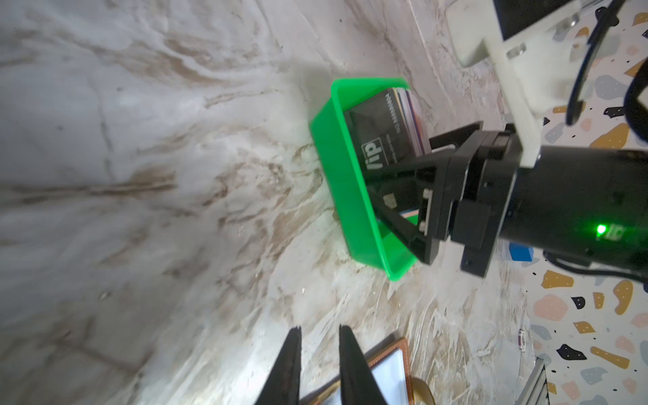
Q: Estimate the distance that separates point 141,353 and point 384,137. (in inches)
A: 7.3 in
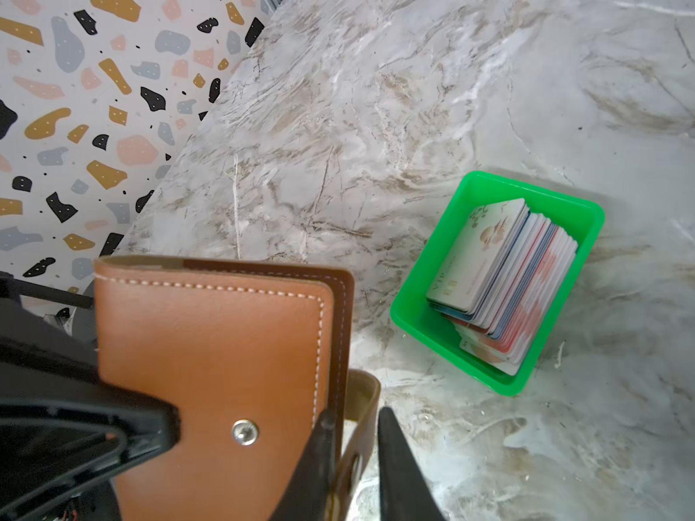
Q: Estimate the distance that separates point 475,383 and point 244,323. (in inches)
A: 7.5 in
